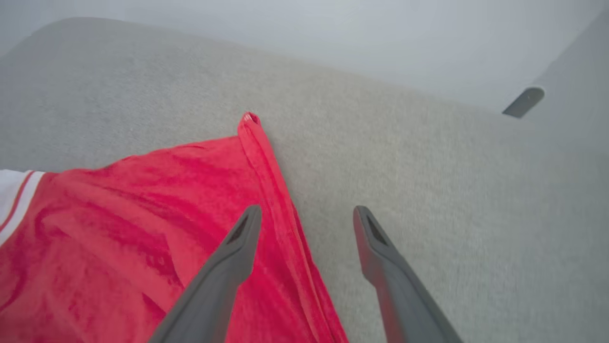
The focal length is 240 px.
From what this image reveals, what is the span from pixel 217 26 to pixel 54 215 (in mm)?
494

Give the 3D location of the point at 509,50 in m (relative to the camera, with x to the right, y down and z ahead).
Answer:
(0.338, -0.198, 0.373)

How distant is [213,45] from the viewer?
1.207 feet

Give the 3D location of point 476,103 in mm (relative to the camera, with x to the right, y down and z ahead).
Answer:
(353, -140, 476)

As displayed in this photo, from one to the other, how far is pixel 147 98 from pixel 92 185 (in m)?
0.13

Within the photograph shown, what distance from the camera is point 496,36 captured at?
363mm

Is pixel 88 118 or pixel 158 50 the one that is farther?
pixel 158 50

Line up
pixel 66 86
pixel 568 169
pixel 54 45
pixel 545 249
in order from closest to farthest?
pixel 545 249, pixel 568 169, pixel 66 86, pixel 54 45

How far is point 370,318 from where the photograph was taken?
20.0cm

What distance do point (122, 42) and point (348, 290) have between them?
1.627 feet

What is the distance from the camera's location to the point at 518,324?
0.20 m

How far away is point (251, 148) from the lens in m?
0.26

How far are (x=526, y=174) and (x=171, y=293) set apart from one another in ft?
1.26

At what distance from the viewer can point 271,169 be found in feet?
0.79

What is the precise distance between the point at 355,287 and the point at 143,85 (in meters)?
0.37

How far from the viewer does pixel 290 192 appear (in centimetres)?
24.4

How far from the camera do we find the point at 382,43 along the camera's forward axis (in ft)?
1.45

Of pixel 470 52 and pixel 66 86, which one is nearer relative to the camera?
pixel 66 86

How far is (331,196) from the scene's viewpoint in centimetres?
24.2

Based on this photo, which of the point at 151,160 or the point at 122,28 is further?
the point at 122,28

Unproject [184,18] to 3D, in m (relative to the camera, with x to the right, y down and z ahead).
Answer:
(-0.283, -0.361, 0.544)

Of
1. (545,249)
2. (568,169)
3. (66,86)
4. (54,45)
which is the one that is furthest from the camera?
(54,45)

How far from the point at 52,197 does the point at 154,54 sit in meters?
0.24
